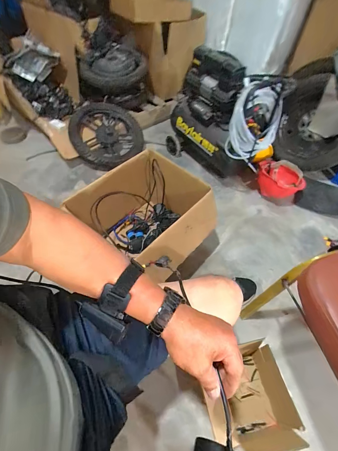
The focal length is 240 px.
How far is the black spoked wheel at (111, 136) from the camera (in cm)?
131.4
